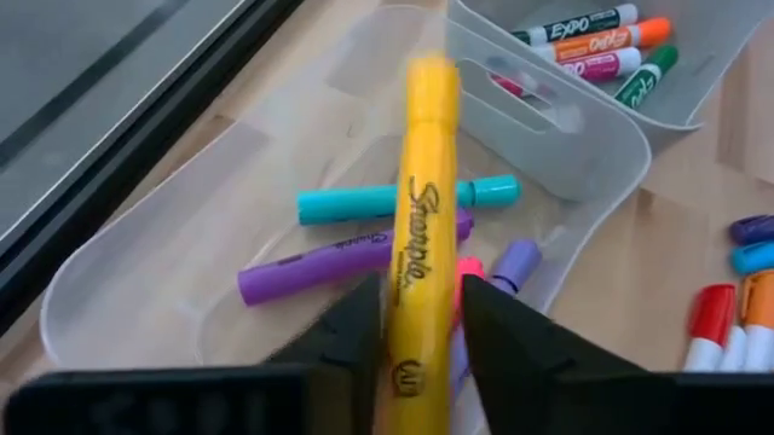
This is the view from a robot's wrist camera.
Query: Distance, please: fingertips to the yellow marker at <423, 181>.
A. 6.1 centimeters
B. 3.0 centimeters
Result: B.
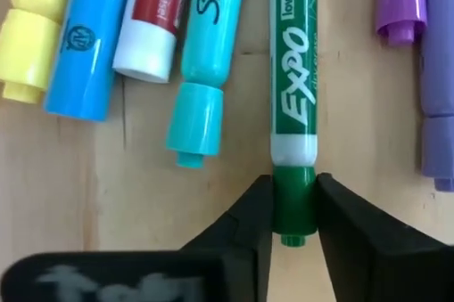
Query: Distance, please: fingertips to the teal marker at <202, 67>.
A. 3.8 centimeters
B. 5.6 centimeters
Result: B.
